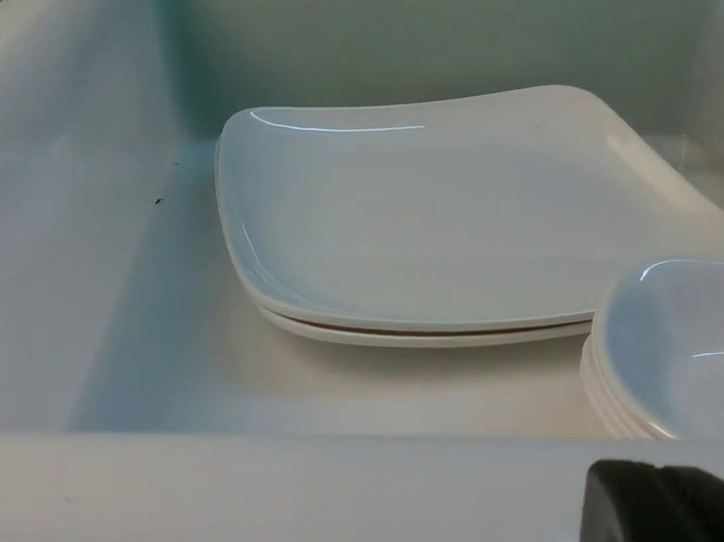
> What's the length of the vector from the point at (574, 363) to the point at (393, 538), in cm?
27.5
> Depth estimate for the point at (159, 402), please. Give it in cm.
37.2
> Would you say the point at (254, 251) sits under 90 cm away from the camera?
yes
